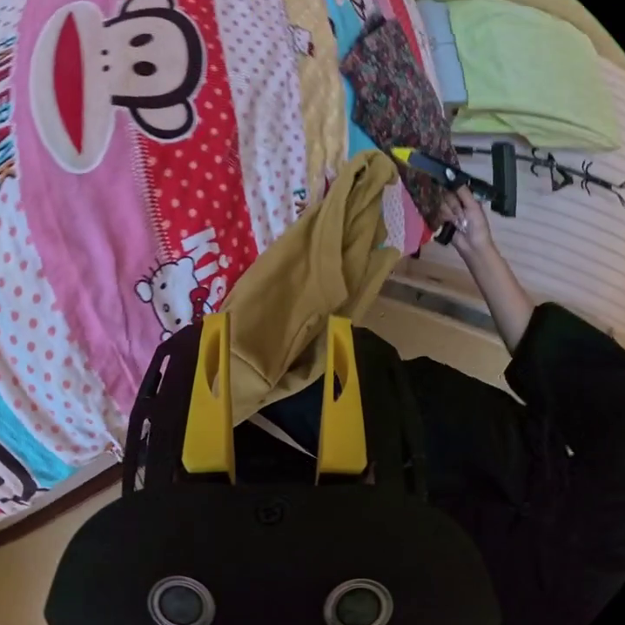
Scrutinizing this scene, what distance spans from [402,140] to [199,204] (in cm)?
40.3

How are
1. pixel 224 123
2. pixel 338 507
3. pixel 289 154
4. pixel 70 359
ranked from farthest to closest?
1. pixel 289 154
2. pixel 224 123
3. pixel 70 359
4. pixel 338 507

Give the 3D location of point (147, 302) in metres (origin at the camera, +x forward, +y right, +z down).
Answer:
(0.168, -0.132, -0.009)

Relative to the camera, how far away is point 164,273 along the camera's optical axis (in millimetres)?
176

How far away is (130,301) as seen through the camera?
15.8cm

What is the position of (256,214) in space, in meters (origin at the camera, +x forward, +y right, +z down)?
(0.233, -0.055, -0.100)

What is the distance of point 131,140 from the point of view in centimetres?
12.7

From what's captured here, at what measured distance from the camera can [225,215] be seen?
0.676 feet

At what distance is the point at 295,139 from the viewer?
9.60 inches

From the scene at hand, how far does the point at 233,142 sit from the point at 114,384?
243 mm

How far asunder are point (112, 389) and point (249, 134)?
270mm

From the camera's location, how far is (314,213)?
264 millimetres

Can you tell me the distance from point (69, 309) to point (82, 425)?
10.4cm

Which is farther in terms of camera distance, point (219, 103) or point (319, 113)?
point (319, 113)

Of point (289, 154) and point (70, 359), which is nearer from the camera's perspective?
point (70, 359)

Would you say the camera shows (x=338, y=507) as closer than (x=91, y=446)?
Yes

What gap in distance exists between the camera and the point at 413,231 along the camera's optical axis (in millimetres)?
547

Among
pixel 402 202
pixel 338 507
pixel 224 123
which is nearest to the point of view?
pixel 338 507

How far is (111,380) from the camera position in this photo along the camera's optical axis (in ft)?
0.503

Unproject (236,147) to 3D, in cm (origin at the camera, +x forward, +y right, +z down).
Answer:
(19.5, -6.8, -15.8)

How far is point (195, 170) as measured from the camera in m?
0.174

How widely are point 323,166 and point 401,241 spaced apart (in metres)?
0.300

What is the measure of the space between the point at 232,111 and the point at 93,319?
0.729ft
